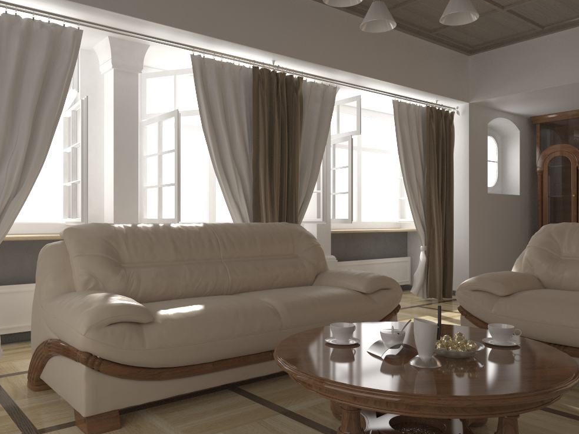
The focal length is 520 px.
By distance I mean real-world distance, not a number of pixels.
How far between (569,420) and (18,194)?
3283 mm

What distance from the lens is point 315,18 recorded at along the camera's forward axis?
463cm

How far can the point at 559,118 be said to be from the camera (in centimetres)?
674

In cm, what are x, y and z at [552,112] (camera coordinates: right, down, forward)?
(338, -135, 671)

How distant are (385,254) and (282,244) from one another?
323 cm

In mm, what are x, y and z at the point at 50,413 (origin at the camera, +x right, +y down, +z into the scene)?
(-1130, 930, 2454)

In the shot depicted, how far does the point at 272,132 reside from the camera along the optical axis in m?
4.44

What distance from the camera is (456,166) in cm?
631

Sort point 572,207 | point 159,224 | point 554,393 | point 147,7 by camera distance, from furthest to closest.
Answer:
point 572,207, point 147,7, point 159,224, point 554,393

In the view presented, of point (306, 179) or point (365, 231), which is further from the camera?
point (365, 231)

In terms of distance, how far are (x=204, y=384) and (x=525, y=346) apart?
4.86 feet

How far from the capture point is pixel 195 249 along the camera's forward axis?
3198 mm

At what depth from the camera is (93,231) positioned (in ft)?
9.56

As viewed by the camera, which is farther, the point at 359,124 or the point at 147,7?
the point at 359,124

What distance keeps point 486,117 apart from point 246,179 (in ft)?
11.8

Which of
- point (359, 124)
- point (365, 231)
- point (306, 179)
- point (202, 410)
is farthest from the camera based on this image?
point (365, 231)

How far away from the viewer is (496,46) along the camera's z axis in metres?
5.86

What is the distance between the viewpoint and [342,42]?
484cm

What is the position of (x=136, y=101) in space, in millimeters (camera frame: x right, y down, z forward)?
(-1211, -916, 4136)

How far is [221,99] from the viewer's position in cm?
419

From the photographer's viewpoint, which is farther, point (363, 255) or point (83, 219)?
point (363, 255)

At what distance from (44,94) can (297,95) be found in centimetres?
208

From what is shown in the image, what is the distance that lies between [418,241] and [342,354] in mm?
4935
